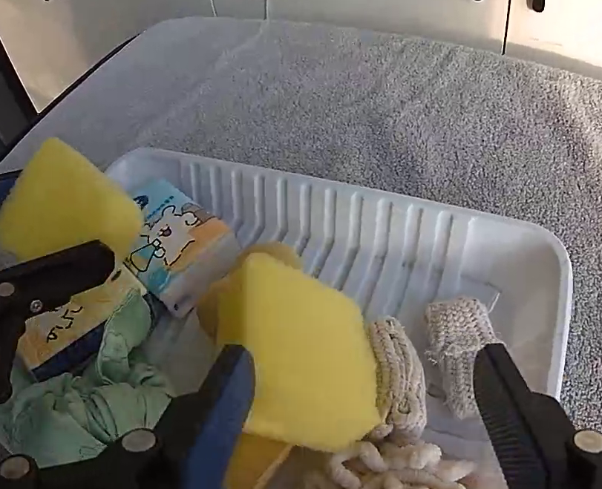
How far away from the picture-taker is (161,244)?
22.9cm

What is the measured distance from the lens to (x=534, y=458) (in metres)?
0.068

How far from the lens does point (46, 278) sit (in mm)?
143

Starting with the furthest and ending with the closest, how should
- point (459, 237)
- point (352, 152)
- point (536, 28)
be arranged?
point (536, 28) > point (352, 152) > point (459, 237)

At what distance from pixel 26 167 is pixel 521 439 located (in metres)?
0.212

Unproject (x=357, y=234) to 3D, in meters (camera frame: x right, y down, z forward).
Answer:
(0.029, -0.005, 0.236)

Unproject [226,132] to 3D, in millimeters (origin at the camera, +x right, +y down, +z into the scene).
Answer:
(-56, -81, 325)

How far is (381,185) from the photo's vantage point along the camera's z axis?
0.876ft

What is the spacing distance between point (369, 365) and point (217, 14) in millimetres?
548

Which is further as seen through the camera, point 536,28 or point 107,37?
point 107,37

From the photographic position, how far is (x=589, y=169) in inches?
9.65

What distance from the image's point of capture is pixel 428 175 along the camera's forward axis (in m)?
0.262

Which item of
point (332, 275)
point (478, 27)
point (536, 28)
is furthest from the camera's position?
point (478, 27)

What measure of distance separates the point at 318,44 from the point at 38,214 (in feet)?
0.992

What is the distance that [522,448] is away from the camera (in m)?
0.074

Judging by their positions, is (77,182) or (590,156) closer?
(77,182)

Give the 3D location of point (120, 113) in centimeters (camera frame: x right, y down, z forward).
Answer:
(-16.3, -11.4, 37.2)

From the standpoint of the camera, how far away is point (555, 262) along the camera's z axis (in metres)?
0.181

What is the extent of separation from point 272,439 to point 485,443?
8.9cm

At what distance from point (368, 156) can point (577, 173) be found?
137mm

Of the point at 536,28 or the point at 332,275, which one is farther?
the point at 536,28

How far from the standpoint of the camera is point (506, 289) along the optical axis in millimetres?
205

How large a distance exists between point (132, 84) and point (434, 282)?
0.344 meters
